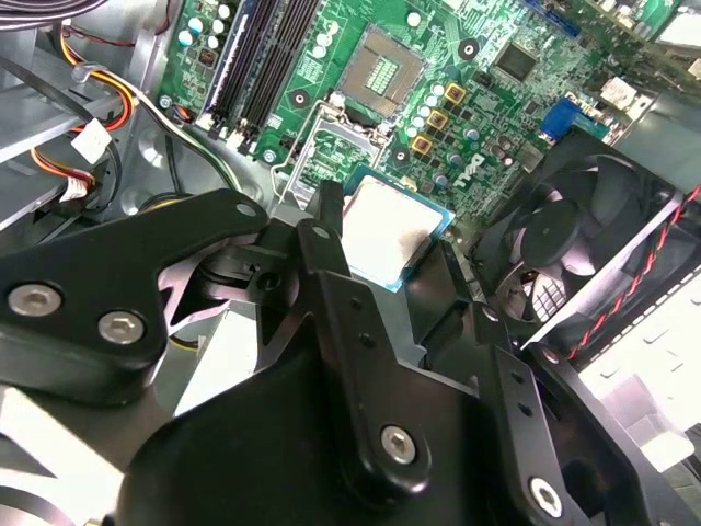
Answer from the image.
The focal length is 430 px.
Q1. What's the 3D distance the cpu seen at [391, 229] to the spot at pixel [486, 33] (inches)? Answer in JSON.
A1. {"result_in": 7}

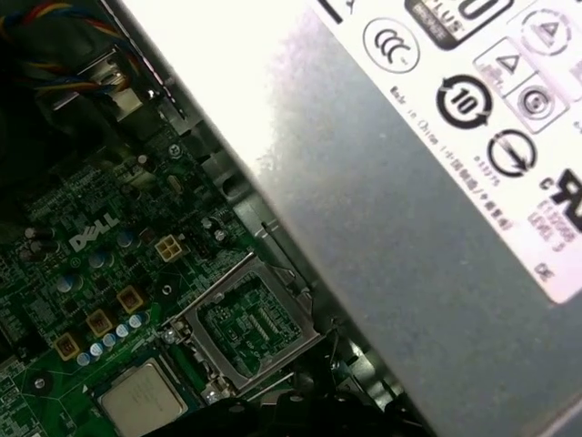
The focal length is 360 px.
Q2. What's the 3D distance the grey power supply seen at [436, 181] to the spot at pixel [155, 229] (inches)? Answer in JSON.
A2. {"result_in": 6}

